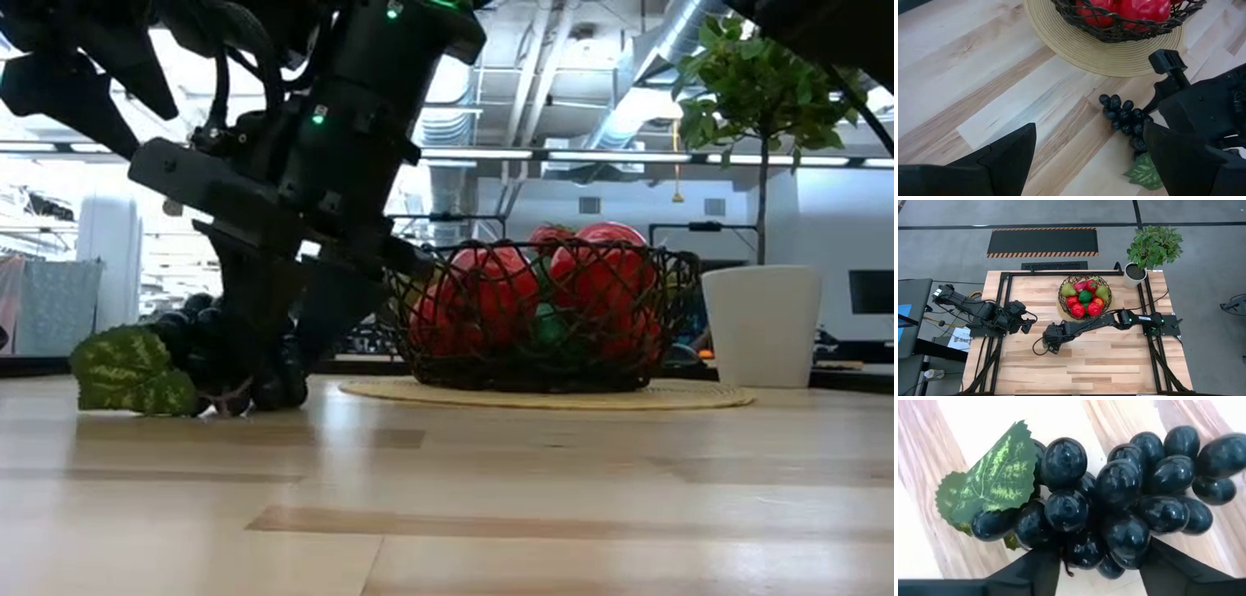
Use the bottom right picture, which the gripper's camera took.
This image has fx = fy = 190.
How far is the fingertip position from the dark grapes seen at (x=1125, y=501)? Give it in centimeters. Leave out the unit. 3.7
